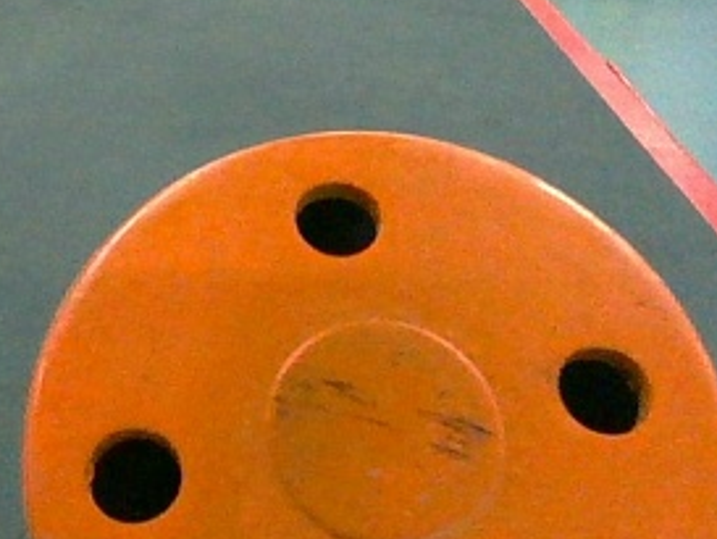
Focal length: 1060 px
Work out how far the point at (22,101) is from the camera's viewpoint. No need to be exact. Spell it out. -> Twenty-nine inches
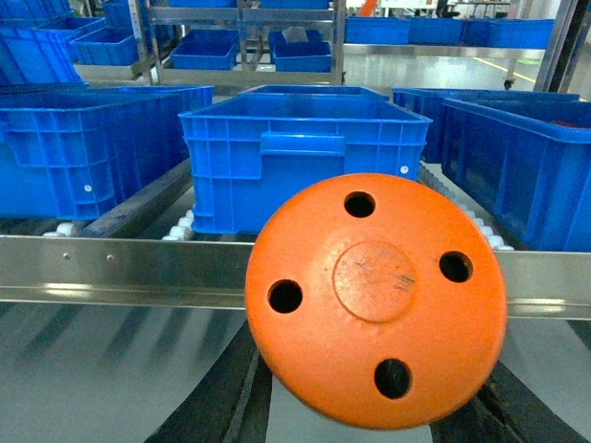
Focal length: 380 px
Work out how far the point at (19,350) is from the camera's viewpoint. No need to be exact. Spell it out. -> Thirty-three inches
